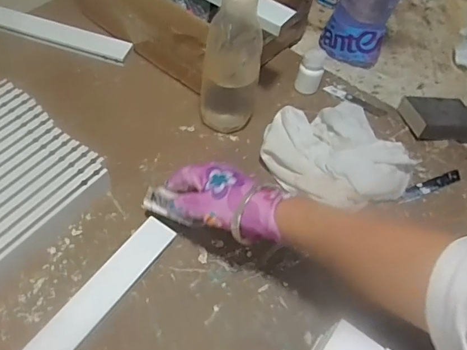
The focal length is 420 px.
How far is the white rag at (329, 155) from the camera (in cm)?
56.7
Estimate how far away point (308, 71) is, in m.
0.625
